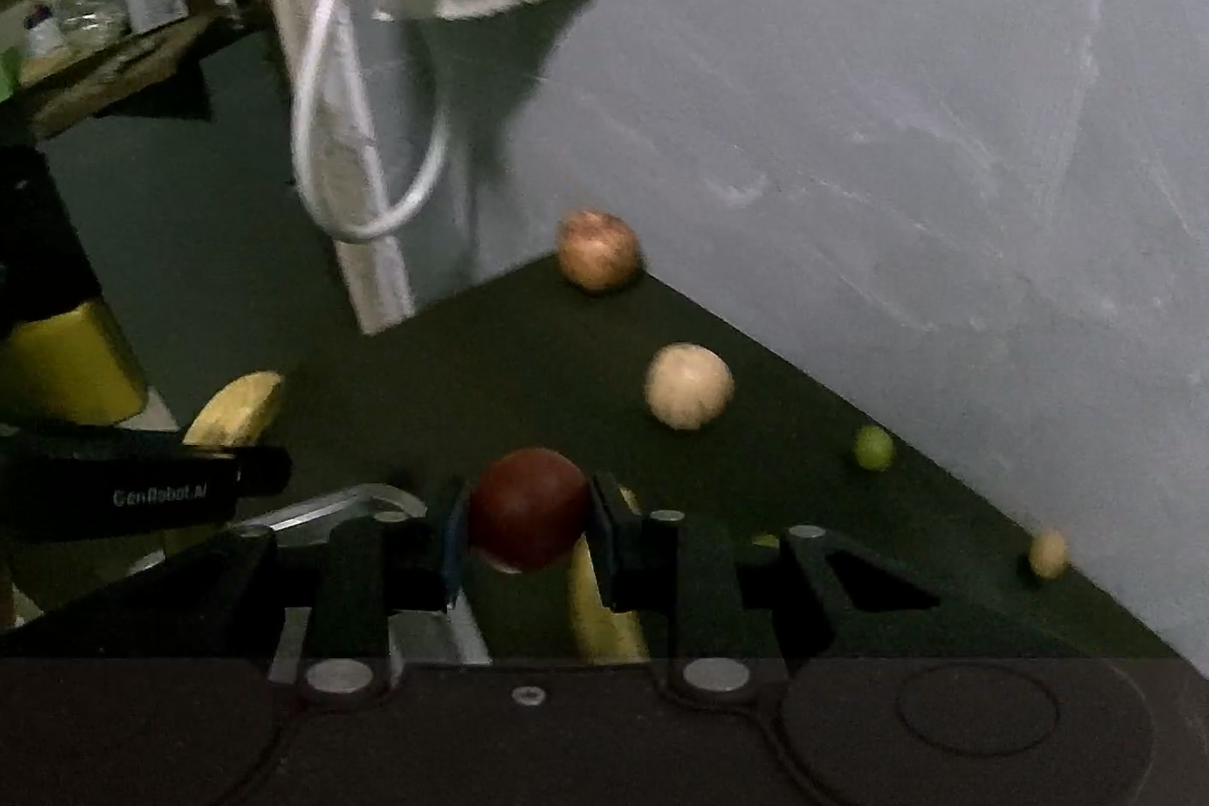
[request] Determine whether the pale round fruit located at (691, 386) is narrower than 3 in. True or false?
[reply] True.
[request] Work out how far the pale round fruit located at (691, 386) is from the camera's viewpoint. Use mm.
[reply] 368 mm.
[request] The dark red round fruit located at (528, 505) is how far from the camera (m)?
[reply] 0.132 m.
